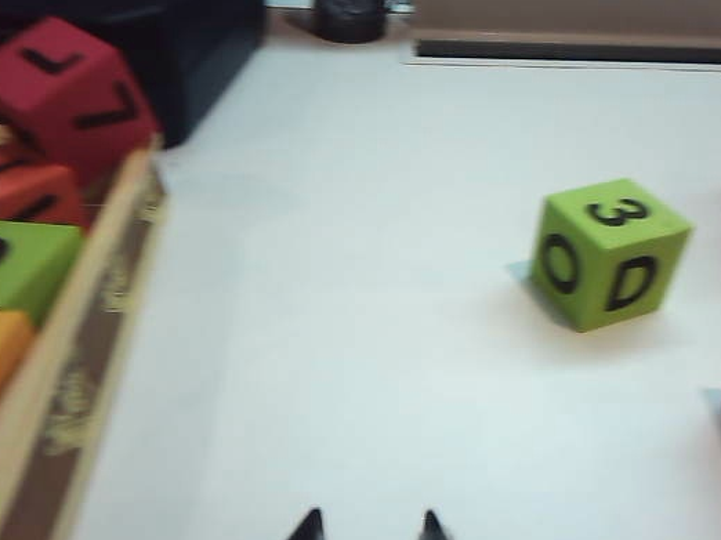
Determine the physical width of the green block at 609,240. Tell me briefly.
About 7 cm, judging by the image.
